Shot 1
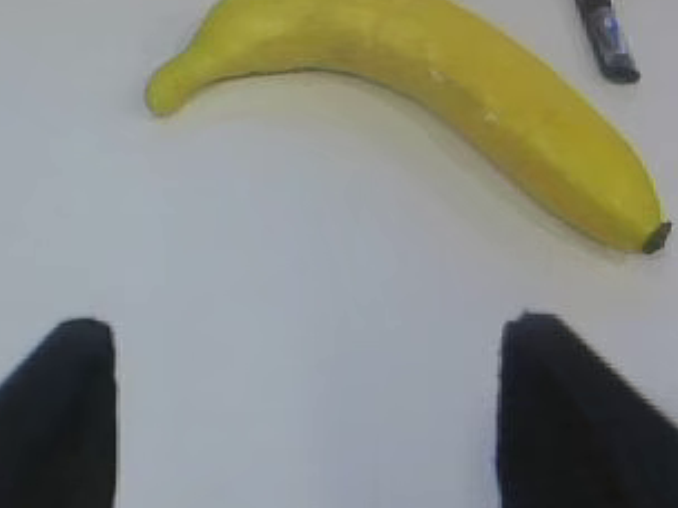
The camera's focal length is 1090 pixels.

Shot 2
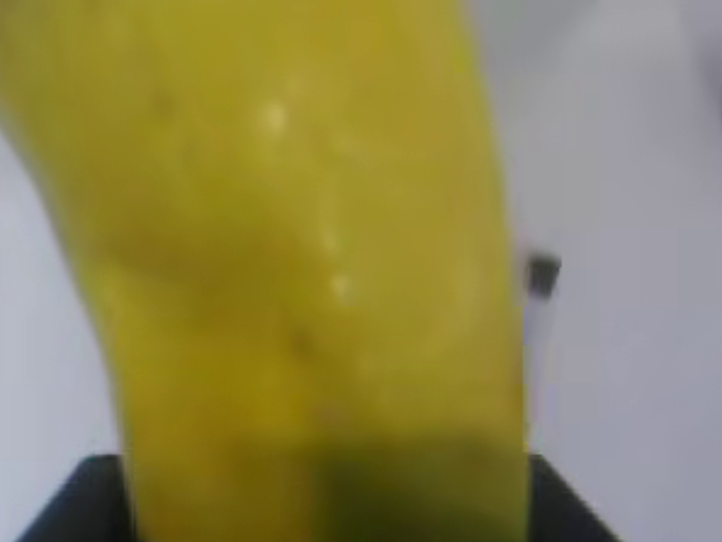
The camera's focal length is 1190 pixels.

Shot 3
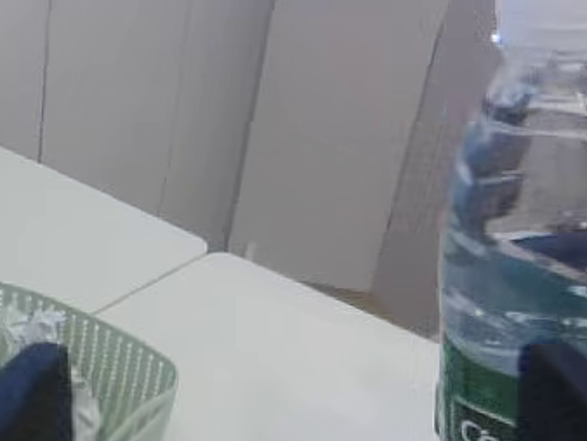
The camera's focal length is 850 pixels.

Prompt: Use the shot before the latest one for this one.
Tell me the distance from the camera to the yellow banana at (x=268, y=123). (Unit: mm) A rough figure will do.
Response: 80 mm.

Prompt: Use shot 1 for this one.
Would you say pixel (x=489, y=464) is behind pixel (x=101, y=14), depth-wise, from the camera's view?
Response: No.

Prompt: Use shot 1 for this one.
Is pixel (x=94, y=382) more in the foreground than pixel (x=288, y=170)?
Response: Yes.

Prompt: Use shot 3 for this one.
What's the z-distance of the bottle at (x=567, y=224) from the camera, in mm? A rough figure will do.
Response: 198 mm.

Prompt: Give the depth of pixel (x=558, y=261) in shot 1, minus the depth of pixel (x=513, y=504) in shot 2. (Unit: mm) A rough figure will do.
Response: 303 mm.

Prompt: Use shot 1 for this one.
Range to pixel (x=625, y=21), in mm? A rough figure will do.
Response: 460 mm.

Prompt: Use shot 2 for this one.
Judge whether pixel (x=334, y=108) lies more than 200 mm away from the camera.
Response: No.

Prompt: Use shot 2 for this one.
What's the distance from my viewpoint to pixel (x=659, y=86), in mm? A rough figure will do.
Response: 325 mm.

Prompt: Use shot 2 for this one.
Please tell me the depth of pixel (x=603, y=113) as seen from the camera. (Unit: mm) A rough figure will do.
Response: 317 mm.

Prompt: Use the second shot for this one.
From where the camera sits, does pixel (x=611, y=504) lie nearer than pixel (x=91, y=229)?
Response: No.

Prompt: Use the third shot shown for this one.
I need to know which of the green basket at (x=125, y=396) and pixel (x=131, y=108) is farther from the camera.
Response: Pixel (x=131, y=108).

